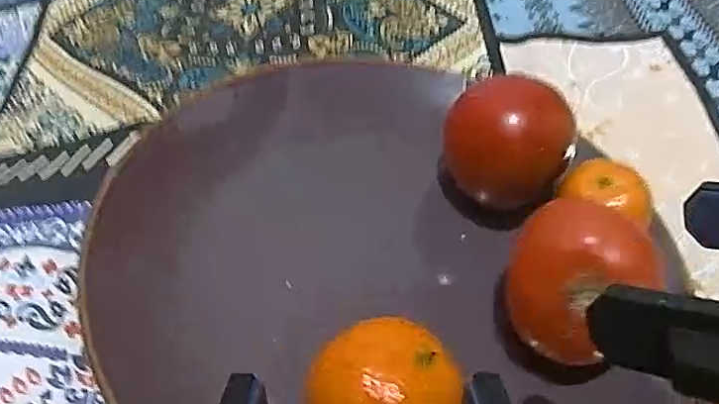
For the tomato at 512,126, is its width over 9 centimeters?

nope

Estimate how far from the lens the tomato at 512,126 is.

19.2 centimeters

